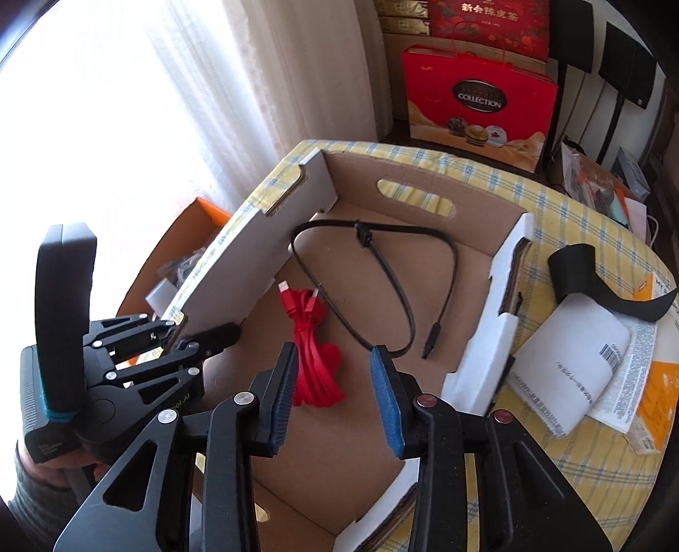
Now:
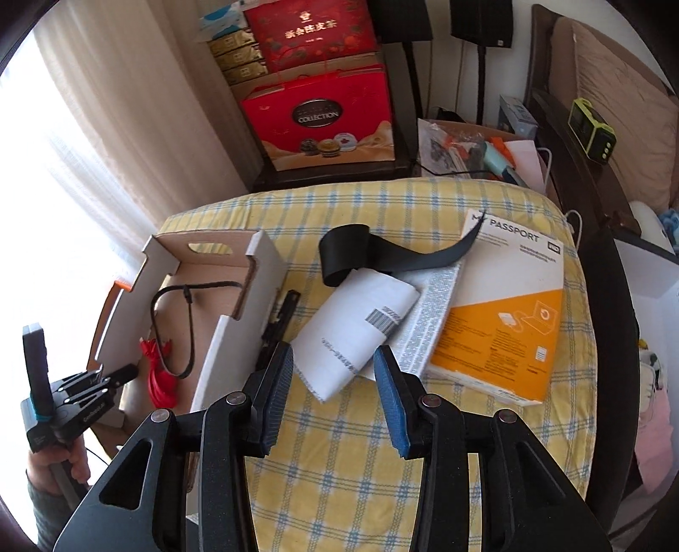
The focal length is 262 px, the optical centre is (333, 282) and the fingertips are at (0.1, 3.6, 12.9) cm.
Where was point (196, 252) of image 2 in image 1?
[382, 195]
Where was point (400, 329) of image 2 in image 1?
[617, 370]
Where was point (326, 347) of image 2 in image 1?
[564, 374]
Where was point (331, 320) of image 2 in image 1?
[563, 344]
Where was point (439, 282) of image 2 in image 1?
[645, 334]
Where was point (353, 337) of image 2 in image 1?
[590, 369]
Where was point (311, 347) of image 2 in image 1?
[545, 369]
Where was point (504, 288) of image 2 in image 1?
[668, 353]
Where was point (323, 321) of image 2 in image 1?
[553, 341]
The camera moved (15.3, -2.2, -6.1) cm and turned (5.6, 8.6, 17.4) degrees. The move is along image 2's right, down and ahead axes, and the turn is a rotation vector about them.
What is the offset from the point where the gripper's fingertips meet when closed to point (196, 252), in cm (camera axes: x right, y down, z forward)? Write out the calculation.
Match in image 1: (382, 195)
Lens distortion: too large to triangulate
Depth by eye ≈ 28.2 cm
Right of the camera ≈ -16.4 cm
Down from the camera ≈ -3.5 cm
Offset = (right, down, depth) − fingertips = (-16.4, -3.5, 28.2) − (0.1, 3.6, 12.9) = (-16.5, -7.1, 15.3) cm
Would the fingertips close on that exact spot? no
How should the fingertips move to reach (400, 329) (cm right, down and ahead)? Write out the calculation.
Match in image 1: (617, 370)
Lens distortion: too large to triangulate
Depth by eye ≈ 18.1 cm
Right of the camera ≈ 4.8 cm
Down from the camera ≈ 3.4 cm
Offset = (right, down, depth) − fingertips = (4.8, 3.4, 18.1) − (0.1, 3.6, 12.9) = (4.7, -0.2, 5.2) cm
Would the fingertips close on that exact spot? no
